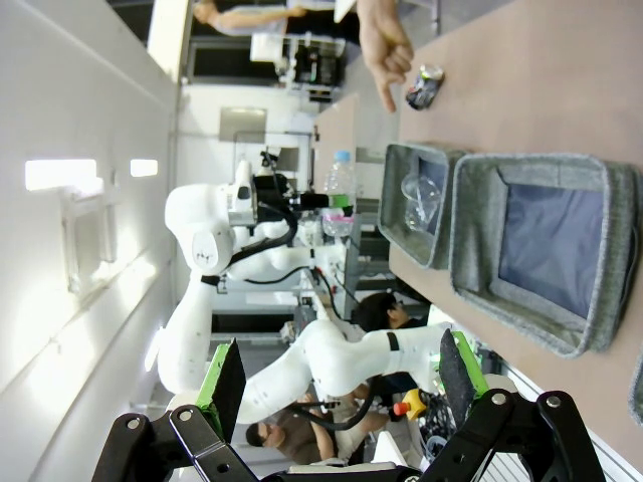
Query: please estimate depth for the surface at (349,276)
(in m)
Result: 1.90 metres
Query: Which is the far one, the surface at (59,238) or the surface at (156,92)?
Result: The surface at (156,92)
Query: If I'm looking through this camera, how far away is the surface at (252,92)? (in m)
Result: 5.42 metres
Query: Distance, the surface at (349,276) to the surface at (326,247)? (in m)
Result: 0.20 metres
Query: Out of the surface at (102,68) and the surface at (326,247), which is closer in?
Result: The surface at (326,247)
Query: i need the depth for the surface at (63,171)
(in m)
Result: 2.04 metres
